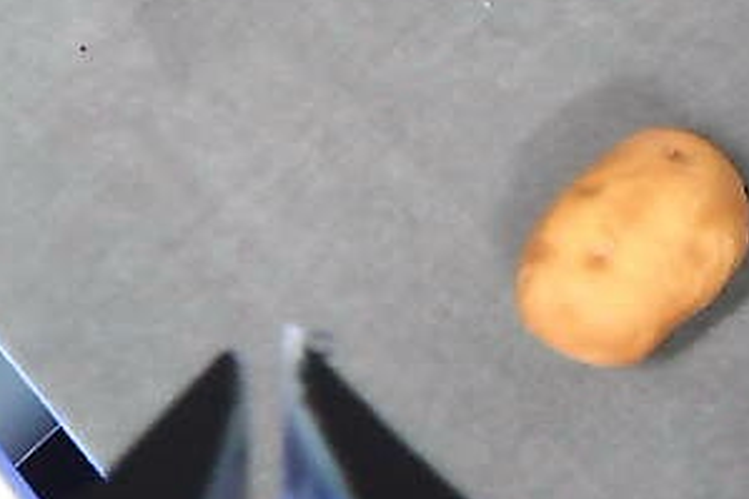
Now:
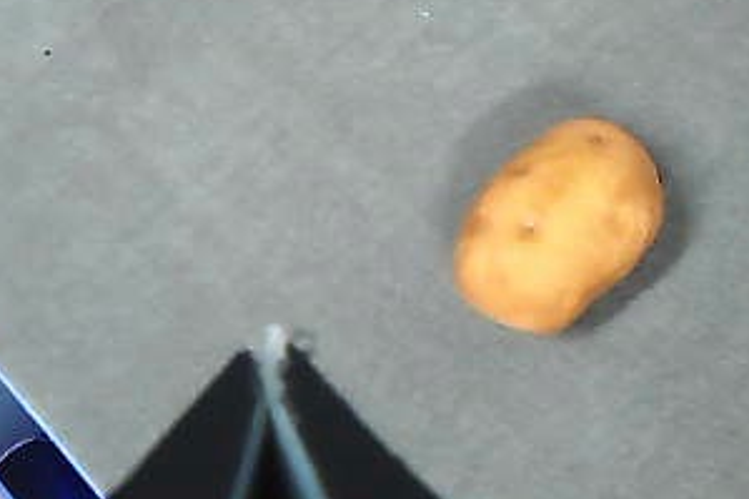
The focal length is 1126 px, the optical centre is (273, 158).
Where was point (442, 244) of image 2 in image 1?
[503, 261]
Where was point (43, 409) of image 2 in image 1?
[83, 433]
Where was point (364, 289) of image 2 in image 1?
[419, 308]
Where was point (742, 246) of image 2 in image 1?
out of view
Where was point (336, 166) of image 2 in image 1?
[389, 173]
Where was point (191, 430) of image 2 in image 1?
on the gripper
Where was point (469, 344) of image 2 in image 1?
[533, 371]
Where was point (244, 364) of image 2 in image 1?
on the gripper
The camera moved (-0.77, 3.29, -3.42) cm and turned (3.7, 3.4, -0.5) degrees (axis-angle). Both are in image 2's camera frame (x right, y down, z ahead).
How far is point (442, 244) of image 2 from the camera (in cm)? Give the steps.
In image 1: (503, 261)
Lens distortion: small
With the camera's turn undone = (503, 261) rotated by (-3.7, -3.4, 0.5) degrees = (434, 335)
Parallax in y = 335 - 244 = 91 px
Pixels from centre = 335 - 158 = 177 px
Depth = (focal length · move down - pixels from centre · move ahead) / parallax = (1126 · 3.29 - 177 · (-3.42)) / 91 = (3704.54 - (-605.34)) / 91 = 4309.88 / 91 = 47.4 cm
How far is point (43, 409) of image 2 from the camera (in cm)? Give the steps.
In image 1: (83, 433)
Lens distortion: small
With the camera's turn undone = (83, 433) rotated by (-3.7, -3.4, 0.5) degrees = (7, 513)
Parallax in y = 513 - 409 = 104 px
Pixels from centre = 513 - 158 = 355 px
Depth = (focal length · move down - pixels from centre · move ahead) / parallax = (1126 · 3.29 - 355 · (-3.42)) / 104 = (3704.54 - (-1214.1)) / 104 = 4918.64 / 104 = 47.3 cm
